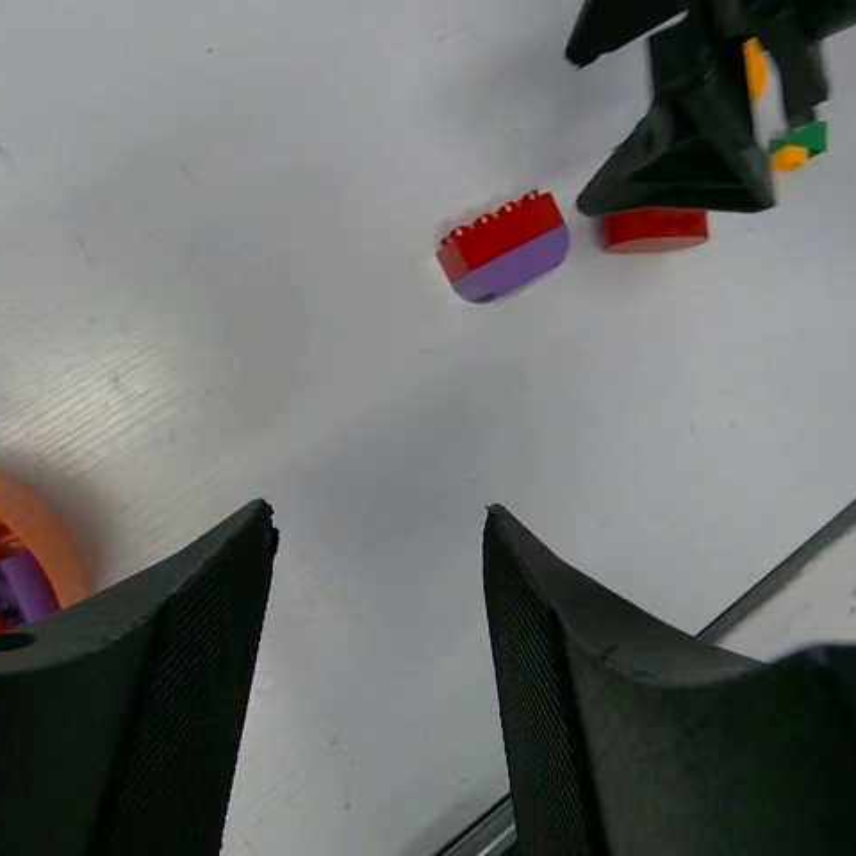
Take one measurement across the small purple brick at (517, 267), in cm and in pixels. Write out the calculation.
True size: about 6.4 cm
Opposite edges: (462, 296), (568, 242)
Size in the image = sqrt((568 - 462)^2 + (296 - 242)^2) = 119 px
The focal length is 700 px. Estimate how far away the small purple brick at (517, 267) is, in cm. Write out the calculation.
Distance = focal length * true size / size in the image = 700 * 6.4 / 119 = 37.6 cm
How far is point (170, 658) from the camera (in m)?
0.09
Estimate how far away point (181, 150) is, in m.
0.35
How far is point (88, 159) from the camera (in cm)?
34.2
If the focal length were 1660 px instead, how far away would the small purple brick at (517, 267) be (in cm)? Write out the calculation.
Distance = focal length * true size / size in the image = 1660 * 6.4 / 119 = 89.3 cm
